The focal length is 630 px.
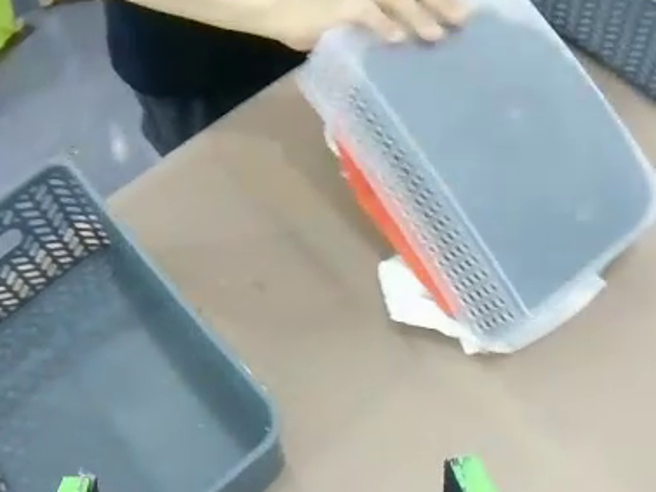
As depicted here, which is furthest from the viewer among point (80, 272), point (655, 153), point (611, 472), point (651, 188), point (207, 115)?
point (207, 115)

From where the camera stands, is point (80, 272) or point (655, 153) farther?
point (655, 153)

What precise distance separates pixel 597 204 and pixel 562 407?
0.549ft

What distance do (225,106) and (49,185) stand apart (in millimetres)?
378

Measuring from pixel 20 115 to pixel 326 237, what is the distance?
1.769m

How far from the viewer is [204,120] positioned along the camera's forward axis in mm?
836

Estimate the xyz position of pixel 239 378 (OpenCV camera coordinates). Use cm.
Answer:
(-5.9, 8.9, 41.4)

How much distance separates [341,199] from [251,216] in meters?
0.087

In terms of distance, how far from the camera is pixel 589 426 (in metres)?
0.469

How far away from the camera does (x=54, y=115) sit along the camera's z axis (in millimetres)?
1917

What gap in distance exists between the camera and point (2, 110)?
77.18 inches

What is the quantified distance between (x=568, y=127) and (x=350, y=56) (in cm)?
18.8

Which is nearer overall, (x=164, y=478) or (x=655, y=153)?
(x=164, y=478)

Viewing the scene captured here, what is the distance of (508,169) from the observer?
1.549 ft

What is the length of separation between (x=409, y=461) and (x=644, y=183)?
1.008 feet

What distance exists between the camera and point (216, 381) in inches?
19.53

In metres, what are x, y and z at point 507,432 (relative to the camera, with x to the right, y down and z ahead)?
(0.145, 0.145, 0.472)

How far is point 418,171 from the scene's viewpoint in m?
0.461

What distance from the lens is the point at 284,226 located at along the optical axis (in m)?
0.581

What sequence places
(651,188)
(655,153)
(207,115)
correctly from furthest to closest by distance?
(207,115) → (655,153) → (651,188)

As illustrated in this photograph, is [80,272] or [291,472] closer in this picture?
[291,472]

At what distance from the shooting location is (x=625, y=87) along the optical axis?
65.3 cm

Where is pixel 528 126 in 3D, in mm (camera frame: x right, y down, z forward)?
(161, -97, 482)
